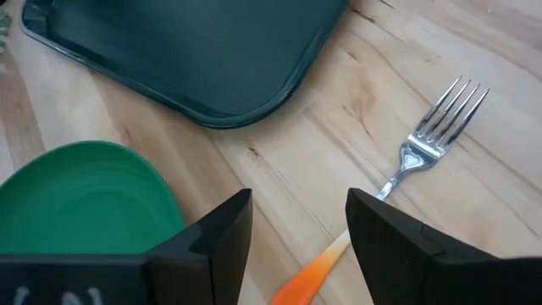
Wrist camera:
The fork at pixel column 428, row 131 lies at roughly 8.2 inches from the camera.
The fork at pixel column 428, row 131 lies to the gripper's right.
